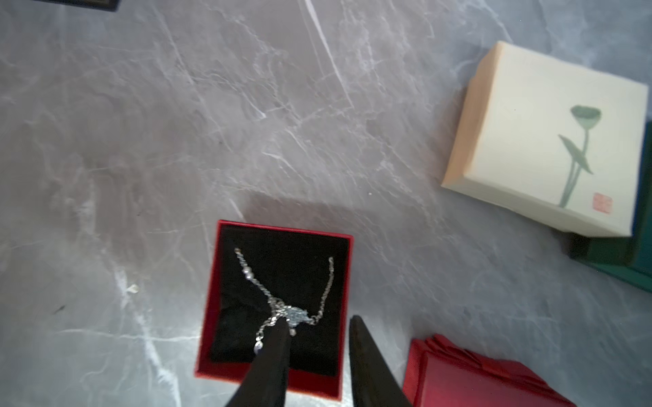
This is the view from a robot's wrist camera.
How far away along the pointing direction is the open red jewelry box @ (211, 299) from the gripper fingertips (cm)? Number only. 3.1
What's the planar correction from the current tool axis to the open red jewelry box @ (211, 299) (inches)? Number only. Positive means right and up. (-2.5, -0.8)
